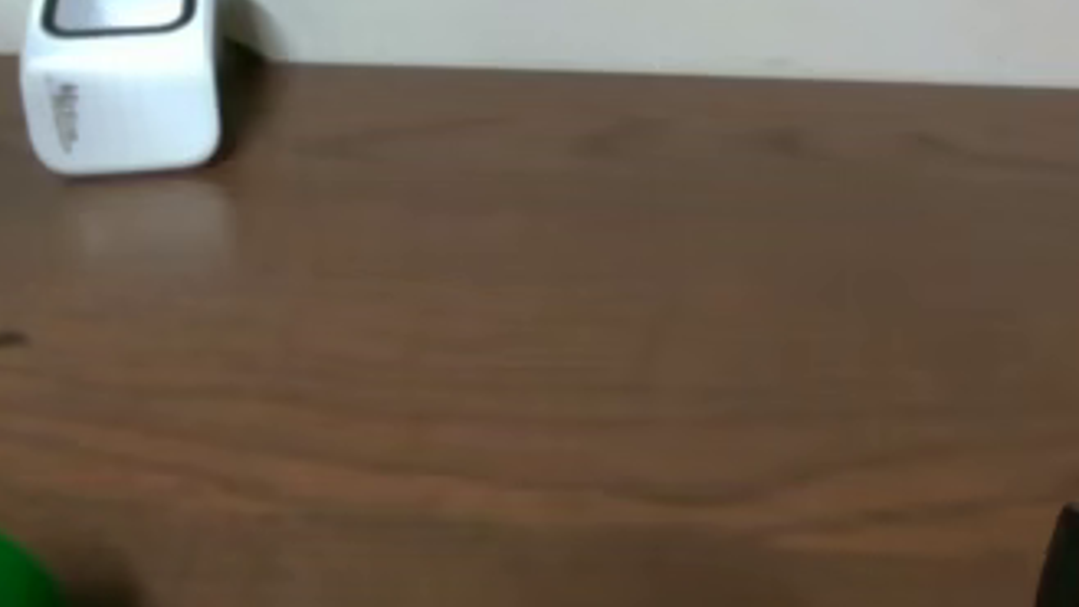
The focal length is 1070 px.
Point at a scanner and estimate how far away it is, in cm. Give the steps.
Position in the image: (132, 50)
Edge pixels: (22, 56), (216, 47)
Apparent size = sqrt((216 - 22)^2 + (56 - 47)^2) = 194 px
Real size: about 8.6 cm
Distance from the camera = focal length * real size / apparent size = 1070 * 8.6 / 194 = 47.4 cm
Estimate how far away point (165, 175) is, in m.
0.509
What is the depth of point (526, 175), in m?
0.505
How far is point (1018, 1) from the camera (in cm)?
56.3
